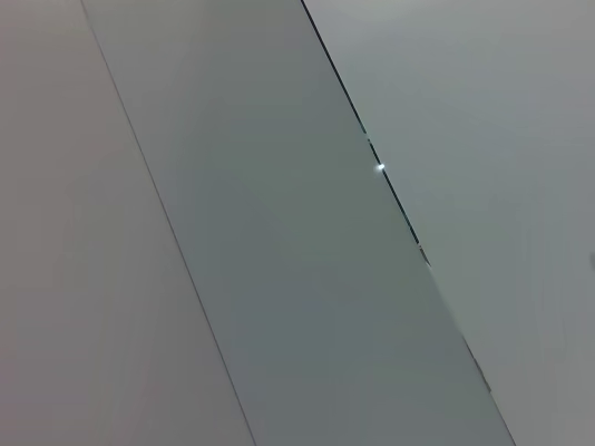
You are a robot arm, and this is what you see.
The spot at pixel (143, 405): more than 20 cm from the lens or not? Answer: Yep
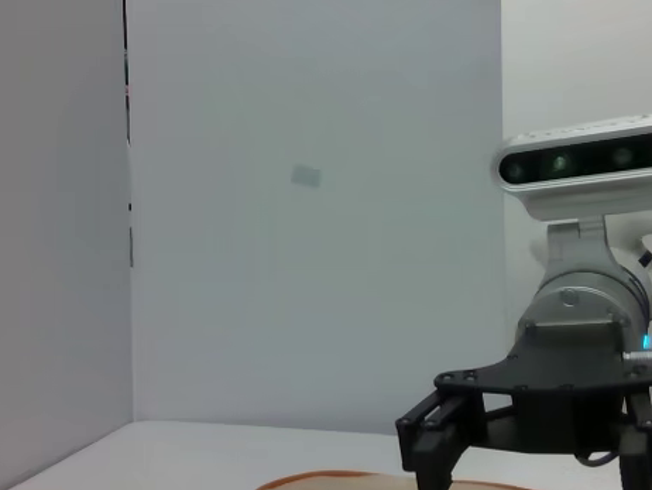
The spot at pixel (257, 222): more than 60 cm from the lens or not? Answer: Yep
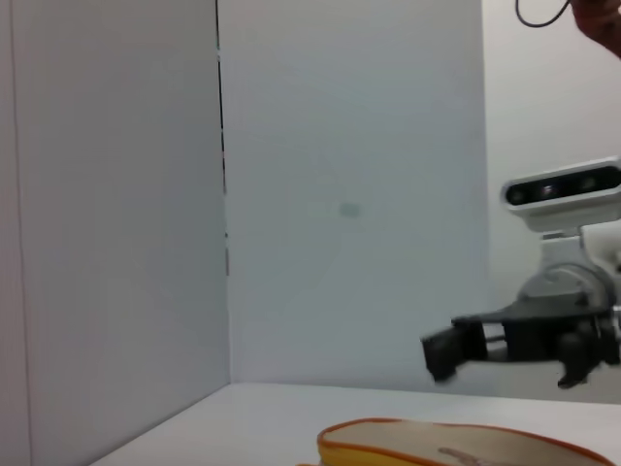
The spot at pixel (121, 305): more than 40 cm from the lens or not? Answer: Yep
